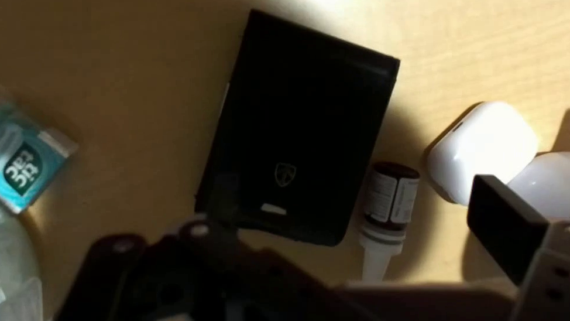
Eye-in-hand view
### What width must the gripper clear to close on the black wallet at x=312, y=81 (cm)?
8.3 centimeters

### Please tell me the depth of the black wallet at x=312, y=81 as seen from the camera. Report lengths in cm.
22.0 centimeters

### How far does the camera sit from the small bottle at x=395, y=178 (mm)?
238 millimeters

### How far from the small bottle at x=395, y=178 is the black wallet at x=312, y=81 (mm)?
72 millimeters

